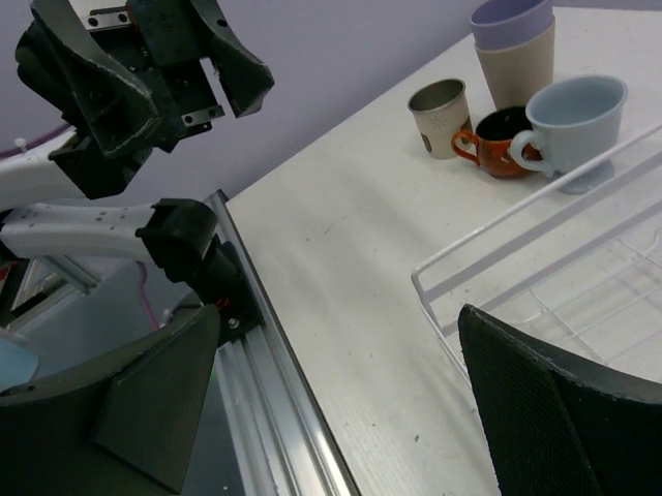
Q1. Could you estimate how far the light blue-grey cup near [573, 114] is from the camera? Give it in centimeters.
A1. 42.2 centimetres

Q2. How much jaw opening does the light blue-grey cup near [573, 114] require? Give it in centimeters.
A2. 8.7 centimetres

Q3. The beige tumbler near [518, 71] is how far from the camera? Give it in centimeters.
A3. 46.3 centimetres

